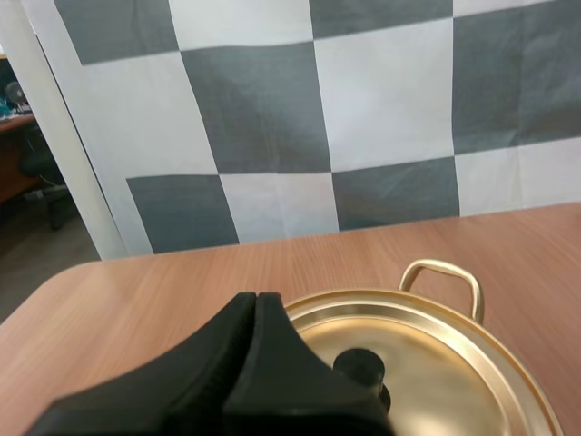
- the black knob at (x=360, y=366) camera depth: 0.164 m
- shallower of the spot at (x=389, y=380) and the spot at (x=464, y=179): the spot at (x=389, y=380)
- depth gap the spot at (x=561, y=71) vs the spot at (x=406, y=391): 0.206 m
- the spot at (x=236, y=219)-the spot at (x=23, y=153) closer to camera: the spot at (x=236, y=219)
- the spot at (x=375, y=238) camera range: 0.436 m
